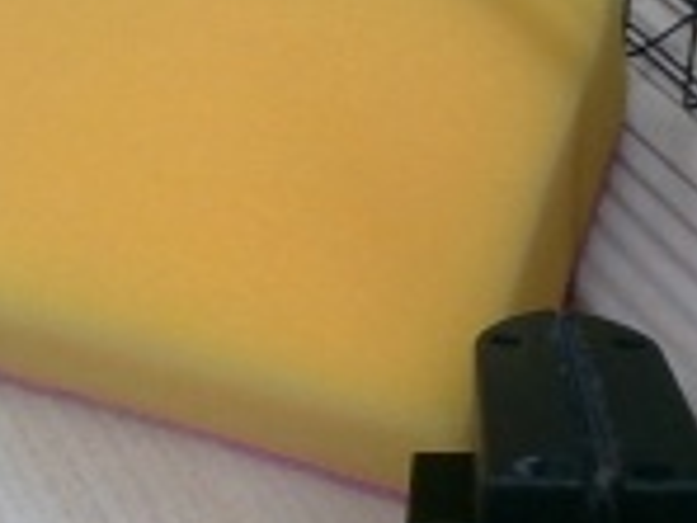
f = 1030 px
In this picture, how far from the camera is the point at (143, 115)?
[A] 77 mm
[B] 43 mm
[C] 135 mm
[C] 135 mm
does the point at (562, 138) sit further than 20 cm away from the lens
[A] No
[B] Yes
[A] No
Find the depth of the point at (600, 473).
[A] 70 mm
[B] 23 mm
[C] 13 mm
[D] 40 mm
[A] 70 mm
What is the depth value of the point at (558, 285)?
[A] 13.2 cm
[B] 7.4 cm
[A] 13.2 cm
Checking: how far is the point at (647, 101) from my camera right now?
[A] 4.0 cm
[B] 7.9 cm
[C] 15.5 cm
[C] 15.5 cm
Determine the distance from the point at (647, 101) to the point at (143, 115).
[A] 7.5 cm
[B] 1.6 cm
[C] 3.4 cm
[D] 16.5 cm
[A] 7.5 cm
